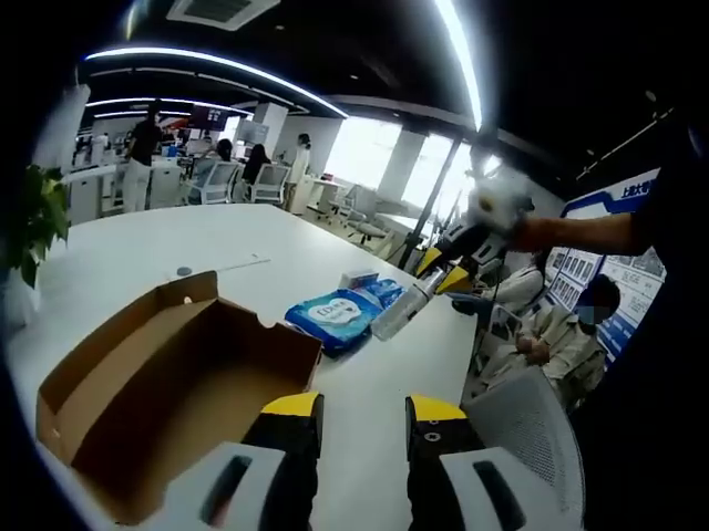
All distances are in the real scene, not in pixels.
How much distance lies between point (404, 336) and point (530, 163), point to point? No need to be exact.
=> Approximately 4.2 meters.
which is deeper point (404, 336) or point (432, 291)
=> My answer is point (404, 336).
Estimate how far from the lens point (530, 163) is. No need to be exact.
=> 2.8 meters from the camera.
How far is point (192, 176) to point (328, 212)? No need to be exact.
=> My estimate is 2.6 meters.
Out of point (243, 106) and point (302, 373), which one is the farther away?
=> It's point (243, 106).
Say the depth of point (328, 212). No need to be exact.
=> Approximately 4.2 meters.
Is point (192, 176) in excess of 1.1 meters from the lens?
=> yes
Estimate, in the real 3D scene, the distance from point (302, 373) to point (432, 291). No need to be exact.
=> approx 0.2 meters
